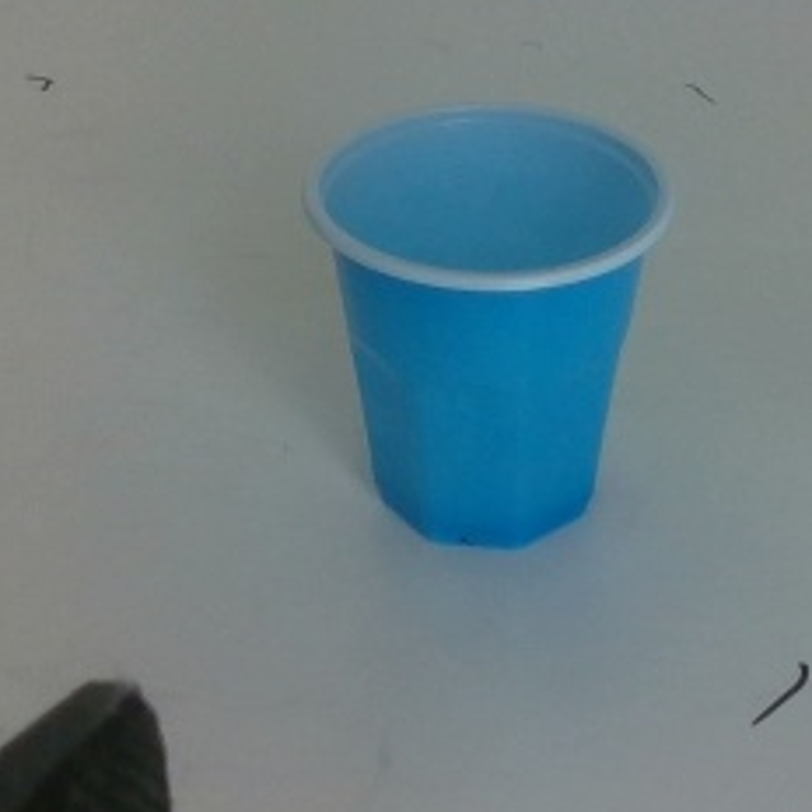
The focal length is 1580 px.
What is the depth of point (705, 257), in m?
0.44
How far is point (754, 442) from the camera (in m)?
0.37
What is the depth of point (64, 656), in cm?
30.3
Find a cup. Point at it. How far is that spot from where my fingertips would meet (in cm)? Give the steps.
Where the fingertips would meet: pixel (648, 802), depth ≈ 11.9 cm
Cup: pixel (491, 208), depth ≈ 34.6 cm
Ahead = object depth − fingertip depth = 34.6 − 11.9 = 22.7 cm
Right of the fingertips ≈ -2.0 cm
Down from the fingertips ≈ -6.9 cm
Total distance = √(ahead² + right² + down²) = √(22.7² + (-2.0)² + (-6.9)²) = 23.8 cm
